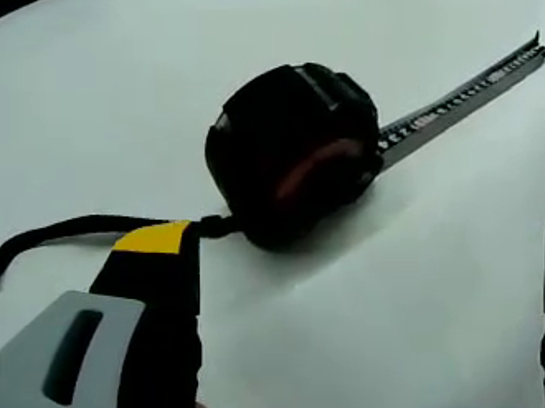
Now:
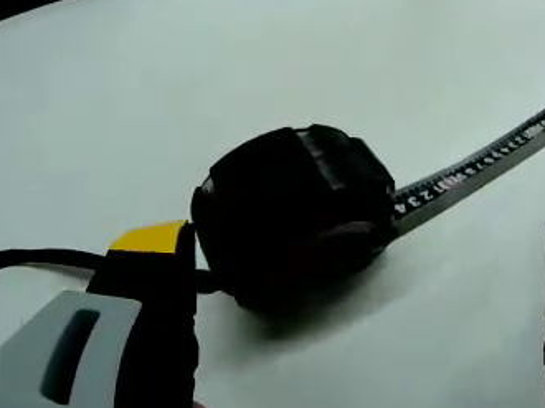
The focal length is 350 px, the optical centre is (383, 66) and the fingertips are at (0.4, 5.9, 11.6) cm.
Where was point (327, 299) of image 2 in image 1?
[327, 228]
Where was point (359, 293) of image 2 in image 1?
[354, 221]
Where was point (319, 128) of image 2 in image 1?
[311, 65]
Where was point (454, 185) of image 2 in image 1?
[429, 123]
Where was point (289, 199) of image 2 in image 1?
[295, 120]
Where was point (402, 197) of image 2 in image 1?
[383, 135]
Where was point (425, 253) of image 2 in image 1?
[409, 183]
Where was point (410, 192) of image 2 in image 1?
[390, 130]
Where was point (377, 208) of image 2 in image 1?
[366, 131]
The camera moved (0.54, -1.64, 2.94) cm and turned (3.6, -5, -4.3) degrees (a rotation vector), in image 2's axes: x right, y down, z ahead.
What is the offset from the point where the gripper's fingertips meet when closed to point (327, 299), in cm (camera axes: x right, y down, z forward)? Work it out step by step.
In image 1: (327, 228)
Lens distortion: too large to triangulate
Estimated depth ≈ 14.5 cm
Right of the camera ≈ -2.8 cm
Down from the camera ≈ 11.6 cm
From the fingertips = (right, down, depth) − fingertips = (-2.8, 11.6, 14.5) − (0.4, 5.9, 11.6) = (-3.2, 5.7, 2.9) cm
Between the fingers? no
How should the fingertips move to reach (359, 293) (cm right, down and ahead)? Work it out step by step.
In image 1: (354, 221)
Lens distortion: too large to triangulate
Estimated depth ≈ 15.1 cm
Right of the camera ≈ -1.2 cm
Down from the camera ≈ 11.5 cm
From the fingertips = (right, down, depth) − fingertips = (-1.2, 11.5, 15.1) − (0.4, 5.9, 11.6) = (-1.6, 5.6, 3.5) cm
Between the fingers? no
